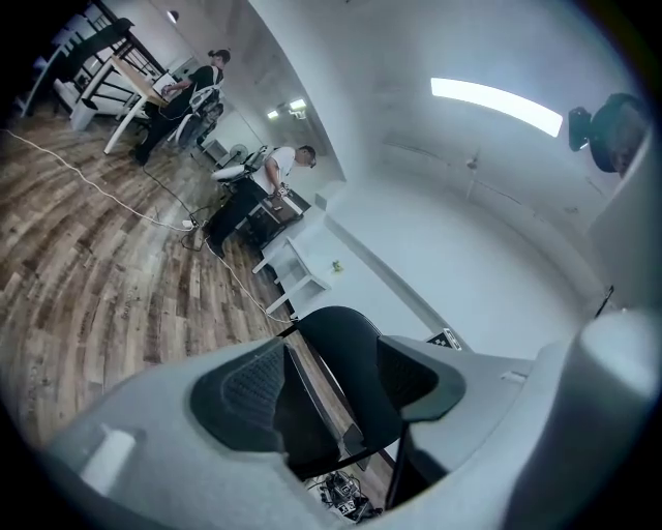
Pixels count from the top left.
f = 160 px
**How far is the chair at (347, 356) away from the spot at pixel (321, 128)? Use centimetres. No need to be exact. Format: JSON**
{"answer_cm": 283}

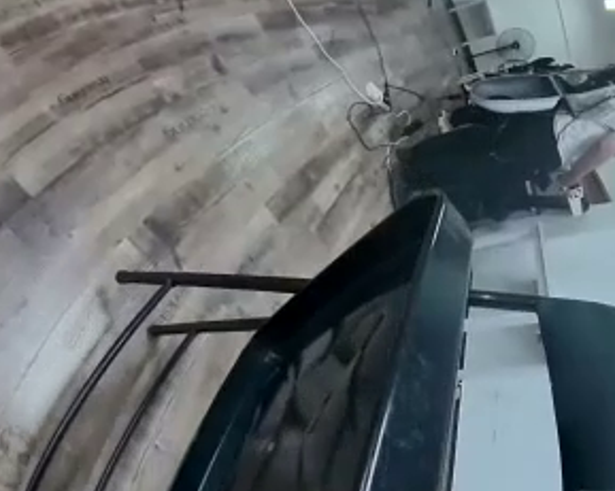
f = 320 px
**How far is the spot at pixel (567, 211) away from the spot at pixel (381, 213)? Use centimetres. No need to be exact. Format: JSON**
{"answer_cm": 184}

